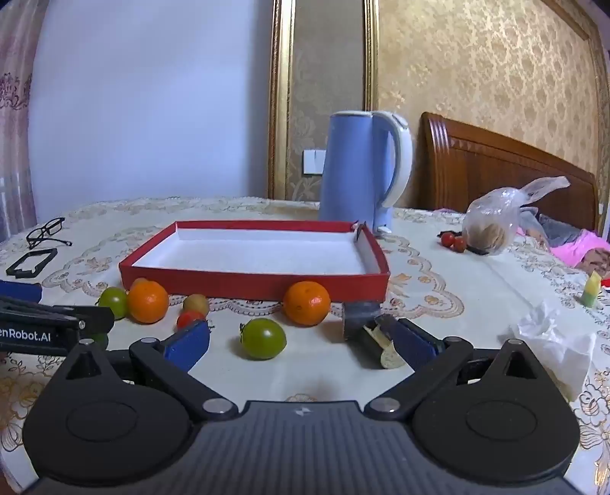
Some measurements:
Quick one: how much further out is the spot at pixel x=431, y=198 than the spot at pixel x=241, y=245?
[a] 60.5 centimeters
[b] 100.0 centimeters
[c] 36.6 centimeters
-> [a] 60.5 centimeters
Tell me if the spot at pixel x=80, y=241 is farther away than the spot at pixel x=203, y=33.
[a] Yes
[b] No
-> [b] No
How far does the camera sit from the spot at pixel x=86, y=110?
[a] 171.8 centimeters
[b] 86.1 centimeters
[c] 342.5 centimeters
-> [b] 86.1 centimeters
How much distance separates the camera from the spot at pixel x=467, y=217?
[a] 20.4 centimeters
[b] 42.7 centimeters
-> [b] 42.7 centimeters
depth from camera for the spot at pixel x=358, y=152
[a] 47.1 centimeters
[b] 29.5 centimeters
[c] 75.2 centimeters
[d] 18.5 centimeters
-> [a] 47.1 centimeters
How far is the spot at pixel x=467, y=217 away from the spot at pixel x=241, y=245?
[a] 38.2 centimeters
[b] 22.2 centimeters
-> [a] 38.2 centimeters
